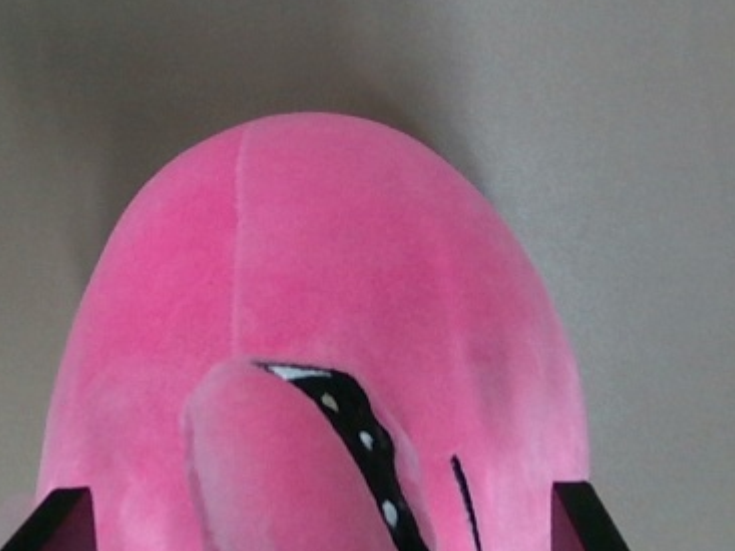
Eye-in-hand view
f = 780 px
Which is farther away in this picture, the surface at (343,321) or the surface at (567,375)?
surface at (567,375)

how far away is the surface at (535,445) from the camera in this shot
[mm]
197

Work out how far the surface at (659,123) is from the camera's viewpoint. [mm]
266

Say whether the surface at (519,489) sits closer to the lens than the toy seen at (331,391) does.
Nope

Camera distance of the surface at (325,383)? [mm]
163

